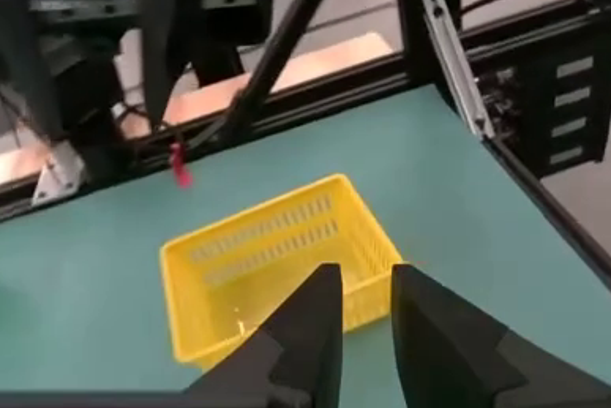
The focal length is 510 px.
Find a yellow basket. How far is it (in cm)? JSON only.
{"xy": [277, 263], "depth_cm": 41.2}
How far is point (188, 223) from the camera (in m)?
0.482
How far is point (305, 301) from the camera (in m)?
0.085
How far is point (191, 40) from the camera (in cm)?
25.3
